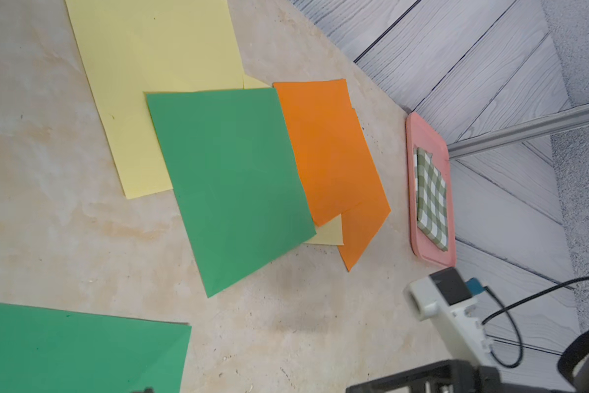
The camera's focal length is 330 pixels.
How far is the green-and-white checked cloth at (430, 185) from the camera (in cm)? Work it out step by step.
Real size ≈ 19.2 cm
Edge pixels: (429, 152), (433, 241)
Size in pixels = sqrt((433 - 429)^2 + (241 - 152)^2) = 89 px
Distance = focal length * real size / size in pixels = 330 * 19.2 / 89 = 71.2 cm
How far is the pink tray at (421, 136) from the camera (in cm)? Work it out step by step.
Real size ≈ 30.0 cm
Edge pixels: (425, 121), (434, 262)
Size in pixels = sqrt((434 - 425)^2 + (262 - 121)^2) = 141 px
Distance = focal length * real size / size in pixels = 330 * 30.0 / 141 = 70.2 cm
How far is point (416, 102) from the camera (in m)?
0.725
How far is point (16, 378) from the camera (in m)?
0.215
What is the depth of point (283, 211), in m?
0.414
